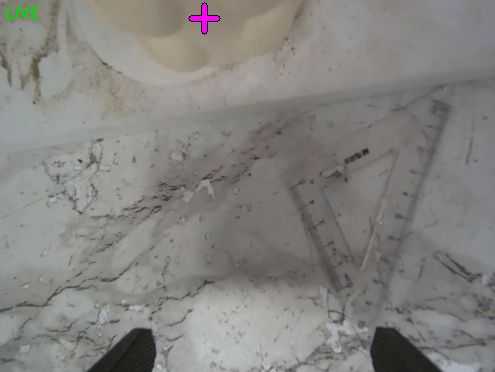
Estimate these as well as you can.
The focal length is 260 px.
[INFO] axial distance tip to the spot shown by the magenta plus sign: 28 mm.
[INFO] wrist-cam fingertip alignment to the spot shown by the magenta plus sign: 16 mm to the left and 97 mm up.
